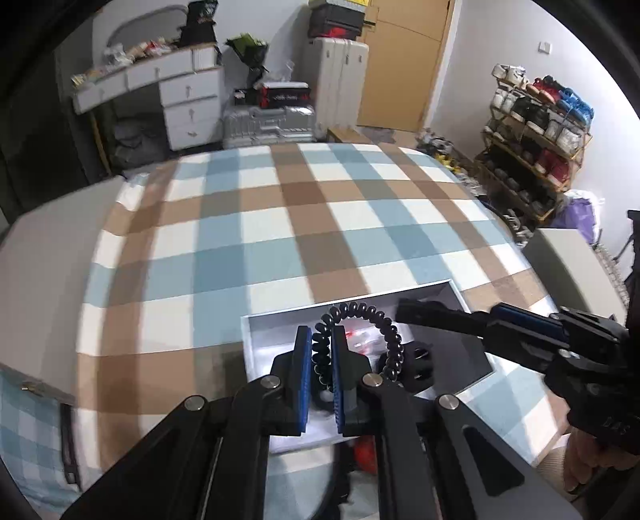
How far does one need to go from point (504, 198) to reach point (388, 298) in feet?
5.048

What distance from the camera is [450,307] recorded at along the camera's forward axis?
0.671ft

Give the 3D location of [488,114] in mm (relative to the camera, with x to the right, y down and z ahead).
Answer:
(1247, -1183, 1216)

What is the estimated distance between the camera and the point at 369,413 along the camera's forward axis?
0.067m

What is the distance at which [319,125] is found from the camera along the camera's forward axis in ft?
4.122

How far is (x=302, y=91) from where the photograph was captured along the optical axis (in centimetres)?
93.5

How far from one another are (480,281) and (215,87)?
1.433 meters

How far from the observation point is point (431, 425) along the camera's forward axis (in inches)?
2.39

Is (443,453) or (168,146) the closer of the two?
(443,453)

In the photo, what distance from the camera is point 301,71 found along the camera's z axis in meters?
1.225

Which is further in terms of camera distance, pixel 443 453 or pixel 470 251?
pixel 470 251

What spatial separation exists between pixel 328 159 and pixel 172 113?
1.192m

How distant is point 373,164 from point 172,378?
0.483 m

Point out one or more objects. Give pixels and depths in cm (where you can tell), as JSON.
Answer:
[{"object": "black coiled hair tie", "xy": [360, 320]}, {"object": "white suitcase", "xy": [340, 84], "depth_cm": 107.8}, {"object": "plain grey box lid", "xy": [44, 256]}, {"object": "open grey box", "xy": [256, 352]}, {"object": "shoe rack", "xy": [532, 140]}, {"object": "silver suitcase", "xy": [268, 124], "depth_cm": 101.5}]

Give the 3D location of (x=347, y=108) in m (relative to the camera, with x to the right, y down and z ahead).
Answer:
(0.161, -0.977, 1.214)

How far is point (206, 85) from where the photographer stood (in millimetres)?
914

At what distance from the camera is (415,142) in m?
1.773

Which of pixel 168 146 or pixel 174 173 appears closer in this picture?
pixel 174 173
